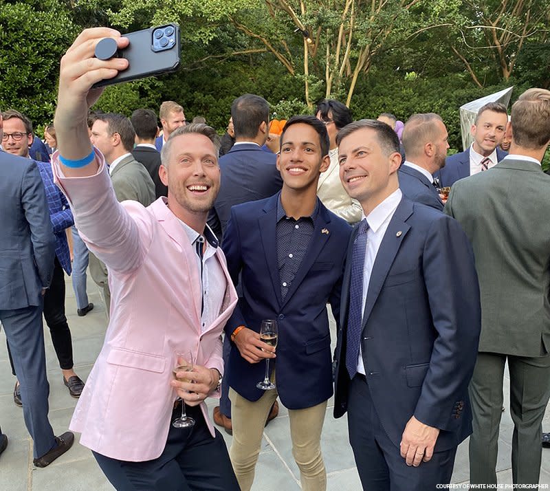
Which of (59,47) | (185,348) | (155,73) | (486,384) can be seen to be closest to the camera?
(155,73)

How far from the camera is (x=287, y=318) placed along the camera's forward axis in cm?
263

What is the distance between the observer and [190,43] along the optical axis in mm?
16891

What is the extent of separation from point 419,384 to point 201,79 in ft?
55.4

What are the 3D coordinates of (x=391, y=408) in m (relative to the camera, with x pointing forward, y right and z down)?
(2.15, 0.49, 0.69)

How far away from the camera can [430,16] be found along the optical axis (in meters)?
15.6

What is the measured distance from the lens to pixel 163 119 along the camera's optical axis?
22.8 feet

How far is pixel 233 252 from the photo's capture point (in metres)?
2.73

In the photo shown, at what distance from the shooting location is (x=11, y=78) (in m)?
12.3

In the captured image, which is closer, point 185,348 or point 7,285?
point 185,348

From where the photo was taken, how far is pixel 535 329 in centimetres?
288

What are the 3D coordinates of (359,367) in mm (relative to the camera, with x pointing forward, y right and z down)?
(2307, 383, 551)

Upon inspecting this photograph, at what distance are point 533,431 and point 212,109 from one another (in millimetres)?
15400

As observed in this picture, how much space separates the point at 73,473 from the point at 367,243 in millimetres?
2665

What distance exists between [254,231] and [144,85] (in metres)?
14.5

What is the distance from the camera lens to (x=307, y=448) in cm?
276

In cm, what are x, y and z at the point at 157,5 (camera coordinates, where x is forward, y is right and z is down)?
(1393, -319, -653)

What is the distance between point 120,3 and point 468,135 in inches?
447

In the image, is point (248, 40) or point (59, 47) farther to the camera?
point (248, 40)

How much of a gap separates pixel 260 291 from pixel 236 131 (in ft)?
6.51

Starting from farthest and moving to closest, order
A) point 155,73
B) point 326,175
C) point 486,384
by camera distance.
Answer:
point 326,175 > point 486,384 > point 155,73

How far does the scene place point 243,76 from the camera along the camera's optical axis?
1786cm

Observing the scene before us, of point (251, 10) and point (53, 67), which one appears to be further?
point (251, 10)
